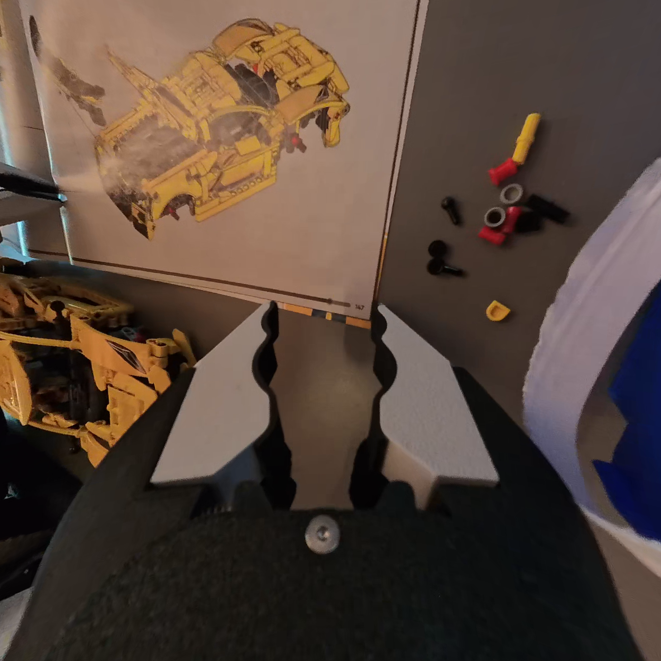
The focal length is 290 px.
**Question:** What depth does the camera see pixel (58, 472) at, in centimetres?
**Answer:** around 36.7 centimetres

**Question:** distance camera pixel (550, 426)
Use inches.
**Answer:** around 3.4 inches

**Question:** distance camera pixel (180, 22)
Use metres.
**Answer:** around 0.157 metres

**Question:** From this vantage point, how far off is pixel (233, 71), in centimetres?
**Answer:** around 15.5 centimetres

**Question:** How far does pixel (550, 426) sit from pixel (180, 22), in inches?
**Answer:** around 9.9 inches

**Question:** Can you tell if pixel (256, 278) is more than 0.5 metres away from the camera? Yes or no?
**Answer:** no

